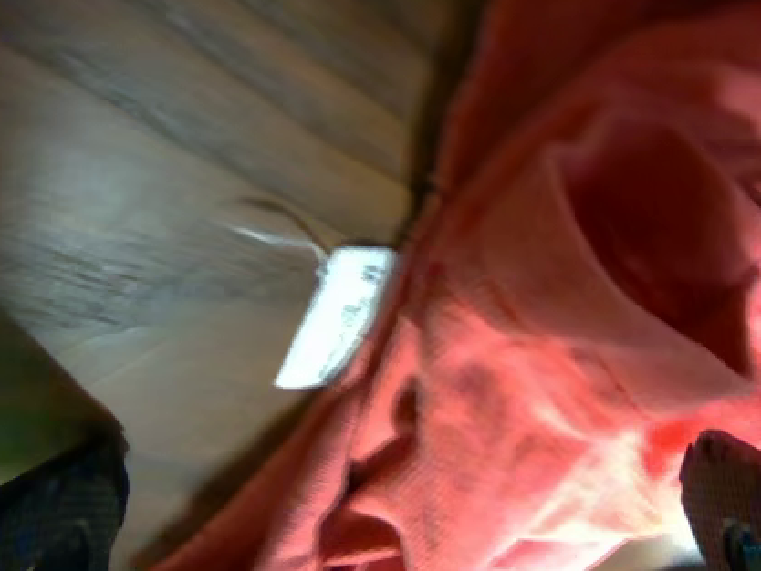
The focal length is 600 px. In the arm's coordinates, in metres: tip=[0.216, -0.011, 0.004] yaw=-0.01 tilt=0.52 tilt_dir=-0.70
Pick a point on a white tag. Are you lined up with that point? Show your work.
White tag: pixel (345, 301)
Spot straight below the gripper: (398, 464)
Error right in the picture ≈ 0.000 m
Error up in the picture ≈ 0.018 m
Picture right, in the arm's axes = (cos(yaw), sin(yaw)) = (cos(-0.01), sin(-0.01)) = (1.000, -0.010)
Picture up, in the arm's axes = (-sin(yaw), cos(yaw)) = (0.010, 1.000)
Move = error right · picture right + error up · picture up = 0.000 · (1.000, -0.010) + 0.018 · (0.010, 1.000) = (0.000, 0.018) m
New position = tip + move = (0.216, -0.011) + (0.000, 0.018) = (0.216, 0.007) m
Length of the move = √(0.000² + 0.018²) = 0.018 m
Lined up (within 0.02 m)? 0.018 < 0.02, so yes
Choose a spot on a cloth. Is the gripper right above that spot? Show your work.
Cloth: pixel (705, 72)
Spot straight below the gripper: (398, 464)
Error right in the picture ≈ 0.038 m
Error up in the picture ≈ 0.059 m
Picture right, in the arm's axes = (cos(yaw), sin(yaw)) = (cos(-0.01), sin(-0.01)) = (1.000, -0.010)
Picture up, in the arm's axes = (-sin(yaw), cos(yaw)) = (0.010, 1.000)
Move = error right · picture right + error up · picture up = 0.038 · (1.000, -0.010) + 0.059 · (0.010, 1.000) = (0.039, 0.059) m
New position = tip + move = (0.216, -0.011) + (0.039, 0.059) = (0.255, 0.048) m
Length of the move = √(0.039² + 0.059²) = 0.071 m
Lined up (within 0.02 m)? 0.071 ≥ 0.02, so no
